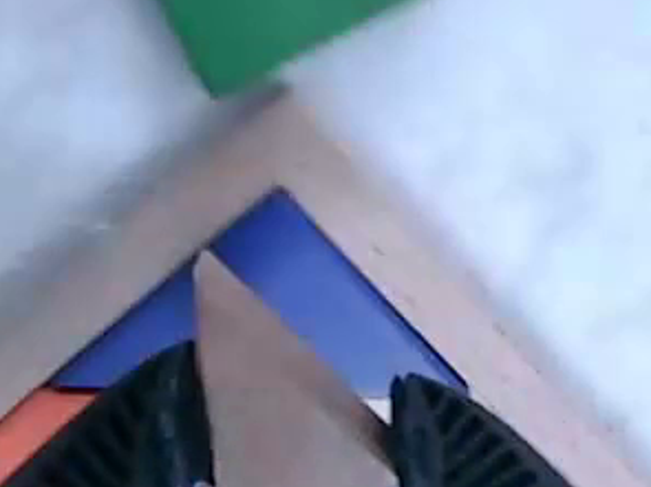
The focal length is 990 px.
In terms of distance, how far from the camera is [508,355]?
0.506 ft

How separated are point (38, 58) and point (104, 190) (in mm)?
21

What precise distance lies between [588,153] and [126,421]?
7.8 cm

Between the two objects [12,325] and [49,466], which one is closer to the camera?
[49,466]

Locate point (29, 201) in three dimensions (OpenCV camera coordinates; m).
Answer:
(-0.044, -0.006, 0.149)

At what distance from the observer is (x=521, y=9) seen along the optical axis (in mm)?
140

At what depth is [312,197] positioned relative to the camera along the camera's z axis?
5.72 inches

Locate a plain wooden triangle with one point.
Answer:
(270,459)

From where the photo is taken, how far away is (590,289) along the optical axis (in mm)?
156

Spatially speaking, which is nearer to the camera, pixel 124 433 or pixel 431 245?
pixel 124 433

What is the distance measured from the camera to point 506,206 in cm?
15.1

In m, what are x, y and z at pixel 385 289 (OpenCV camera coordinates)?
(0.009, 0.007, 0.150)

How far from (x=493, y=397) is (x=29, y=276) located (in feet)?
0.246

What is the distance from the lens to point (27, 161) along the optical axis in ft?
0.484

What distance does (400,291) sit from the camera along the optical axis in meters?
0.150

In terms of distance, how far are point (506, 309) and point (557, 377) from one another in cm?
1.5

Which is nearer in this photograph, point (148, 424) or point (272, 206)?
point (148, 424)

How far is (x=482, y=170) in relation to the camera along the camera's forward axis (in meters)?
0.148
